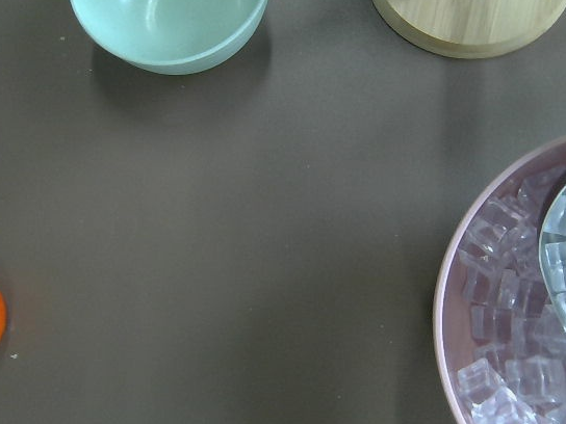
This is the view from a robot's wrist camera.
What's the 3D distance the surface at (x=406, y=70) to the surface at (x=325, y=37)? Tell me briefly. About 0.064 m.
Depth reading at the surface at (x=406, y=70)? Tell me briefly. 0.348 m.
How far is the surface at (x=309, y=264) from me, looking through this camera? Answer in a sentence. Its depth is about 0.332 m.
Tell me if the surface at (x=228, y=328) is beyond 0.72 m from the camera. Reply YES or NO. NO
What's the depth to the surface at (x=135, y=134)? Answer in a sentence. It's roughly 0.357 m from the lens.
